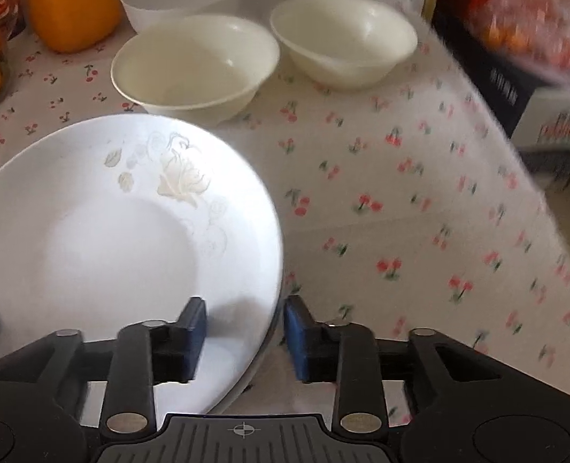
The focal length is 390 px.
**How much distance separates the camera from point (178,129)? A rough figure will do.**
17 centimeters

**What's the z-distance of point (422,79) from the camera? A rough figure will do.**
30 centimeters

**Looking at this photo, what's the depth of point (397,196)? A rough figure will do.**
24 centimeters

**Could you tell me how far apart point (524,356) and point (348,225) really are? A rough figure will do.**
13 centimeters

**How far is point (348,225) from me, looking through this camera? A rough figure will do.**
22 centimeters

